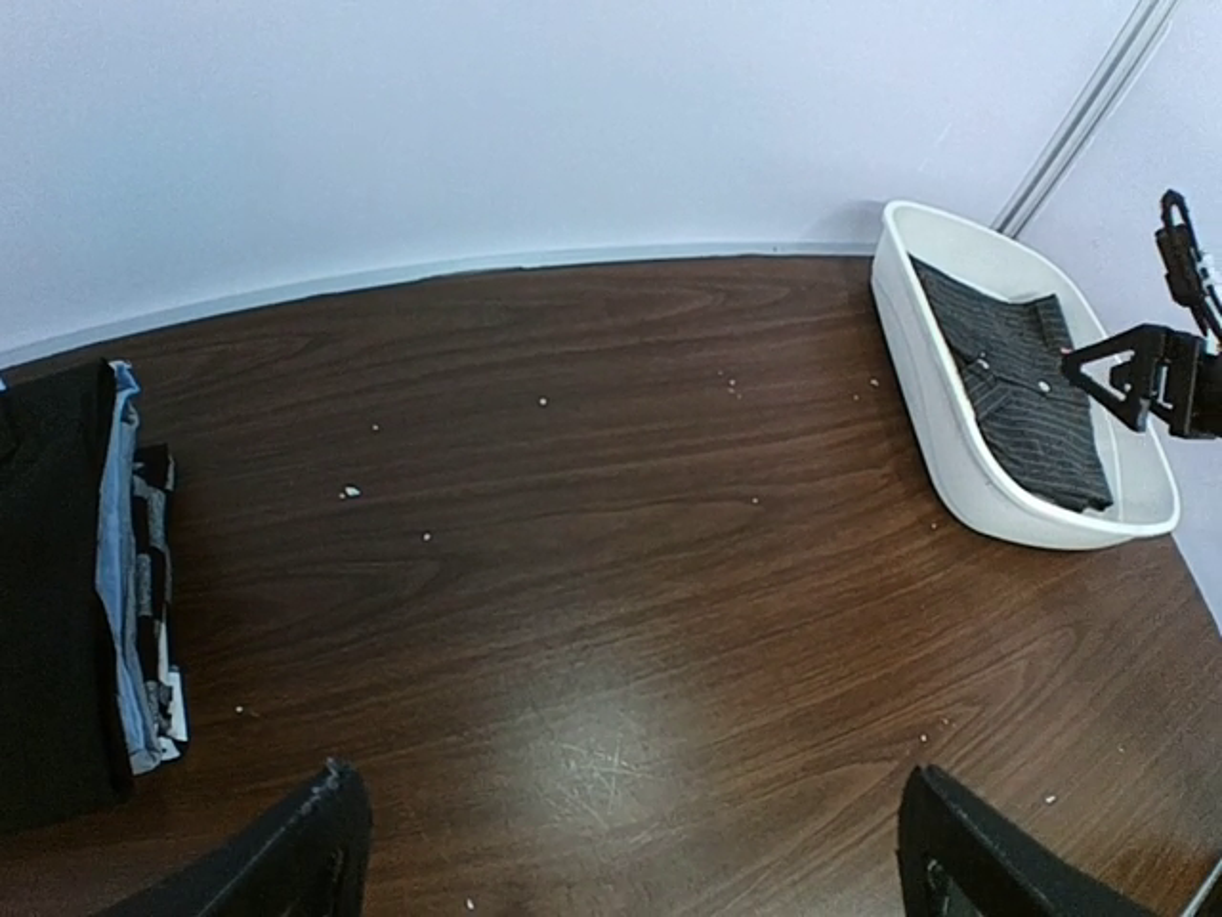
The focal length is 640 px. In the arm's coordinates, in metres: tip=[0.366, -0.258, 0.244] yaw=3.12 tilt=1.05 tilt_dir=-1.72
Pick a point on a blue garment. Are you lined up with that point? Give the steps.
Blue garment: at (117, 539)
Where the gripper would land if lowered straight down: (529, 847)
Error right in the image ≈ -0.221 m
Error up in the image ≈ 0.104 m
Image right, in the arm's axes = (cos(yaw), sin(yaw)) = (cos(3.12), sin(3.12)) = (-1.000, 0.022)
Image up, in the arm's axes = (-sin(yaw), cos(yaw)) = (-0.022, -1.000)
Move = error right * image right + error up * image up = -0.221 * (-1.000, 0.022) + 0.104 * (-0.022, -1.000) = (0.219, -0.109) m
Target = tip + move = (0.366, -0.258) + (0.219, -0.109) = (0.585, -0.367) m
Length of the move = sqrt(0.219^2 + (-0.109)^2) = 0.245 m
Lined up (within 0.02 m)? 0.245 >= 0.02, so no
